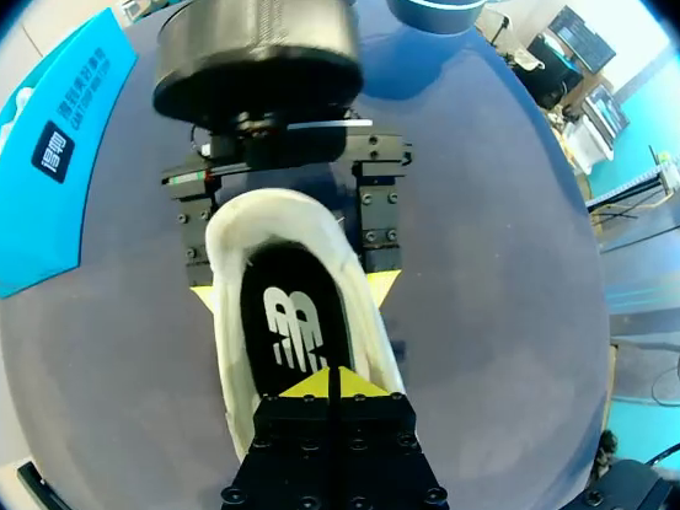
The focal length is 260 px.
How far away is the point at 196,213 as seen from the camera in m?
0.124

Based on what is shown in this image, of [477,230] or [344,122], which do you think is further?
[477,230]

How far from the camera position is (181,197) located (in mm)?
118

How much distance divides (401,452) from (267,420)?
4.4cm

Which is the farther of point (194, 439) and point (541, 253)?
point (541, 253)

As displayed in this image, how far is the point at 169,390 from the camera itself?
155 millimetres

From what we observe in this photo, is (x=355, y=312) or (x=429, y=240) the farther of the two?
(x=429, y=240)

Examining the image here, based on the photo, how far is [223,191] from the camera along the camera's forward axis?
0.196 m

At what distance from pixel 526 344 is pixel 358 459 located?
8.86 inches

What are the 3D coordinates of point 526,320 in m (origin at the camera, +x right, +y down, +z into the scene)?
(0.182, 0.060, 0.200)

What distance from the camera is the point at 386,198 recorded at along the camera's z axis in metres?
0.132

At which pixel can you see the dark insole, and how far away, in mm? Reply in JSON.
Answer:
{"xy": [295, 325], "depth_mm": 143}

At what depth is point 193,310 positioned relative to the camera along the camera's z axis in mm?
173

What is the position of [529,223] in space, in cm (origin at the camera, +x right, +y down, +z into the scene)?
(20.2, -3.7, 22.4)

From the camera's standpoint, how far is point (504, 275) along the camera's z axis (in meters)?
0.206

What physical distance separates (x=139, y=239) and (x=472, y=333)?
299 millimetres

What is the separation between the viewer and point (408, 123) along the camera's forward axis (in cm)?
23.2

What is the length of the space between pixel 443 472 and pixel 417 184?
0.263 metres
